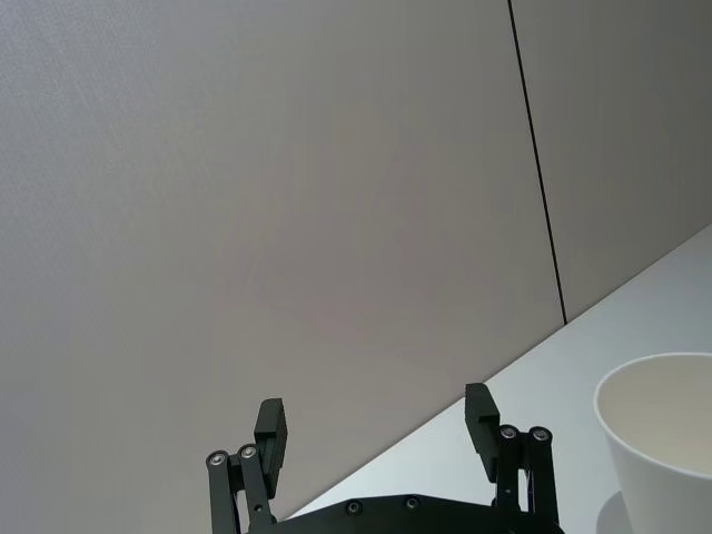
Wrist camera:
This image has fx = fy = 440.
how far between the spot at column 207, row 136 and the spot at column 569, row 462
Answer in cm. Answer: About 35.9 cm.
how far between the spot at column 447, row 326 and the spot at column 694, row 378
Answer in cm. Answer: About 20.8 cm.
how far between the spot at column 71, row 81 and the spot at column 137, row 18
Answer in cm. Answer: About 5.6 cm.
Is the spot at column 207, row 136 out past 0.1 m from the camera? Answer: Yes
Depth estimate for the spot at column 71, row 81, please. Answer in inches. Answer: I'd estimate 10.0 in.
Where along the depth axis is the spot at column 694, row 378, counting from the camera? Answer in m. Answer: About 0.229 m from the camera.
